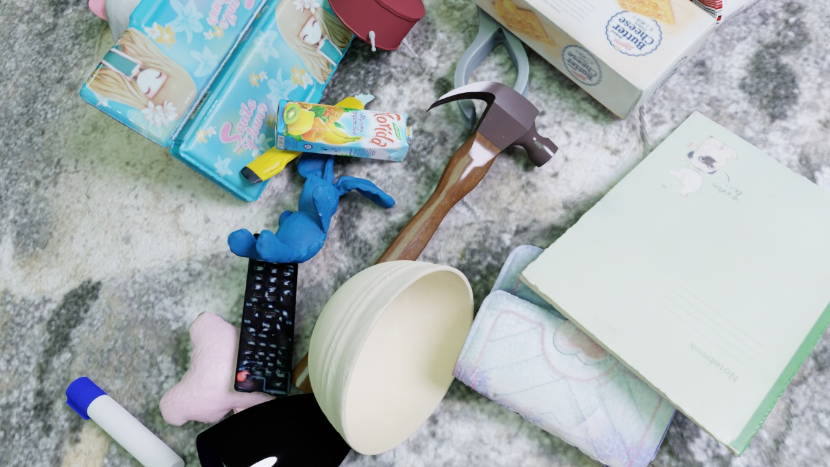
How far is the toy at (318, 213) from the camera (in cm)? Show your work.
Opposite edges: (333, 155), (240, 256)
Actual size across the view ≈ 12.3 cm
Size in pixels = √((333 - 240)² + (256 - 155)²) = 137 px
Focal length ≈ 600 px
Depth = focal length · actual size / size in pixels = 600 · 12.3 / 137 = 53.9 cm
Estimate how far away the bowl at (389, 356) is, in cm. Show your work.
Opposite edges: (382, 262), (382, 453)
Actual size across the view ≈ 14.7 cm
Size in pixels = 453 - 262 = 191 px
Depth = focal length · actual size / size in pixels = 600 · 14.7 / 191 = 46.2 cm
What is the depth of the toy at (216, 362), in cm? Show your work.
Opposite edges: (202, 312), (249, 407)
Actual size across the view ≈ 9.2 cm
Size in pixels = √((249 - 202)² + (407 - 312)²) = 106 px
Depth = focal length · actual size / size in pixels = 600 · 9.2 / 106 = 52.1 cm
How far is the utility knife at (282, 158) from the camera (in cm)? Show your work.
Opposite edges: (247, 179), (371, 95)
Actual size across the view ≈ 14.9 cm
Size in pixels = √((371 - 247)² + (179 - 95)²) = 150 px
Depth = focal length · actual size / size in pixels = 600 · 14.9 / 150 = 59.6 cm
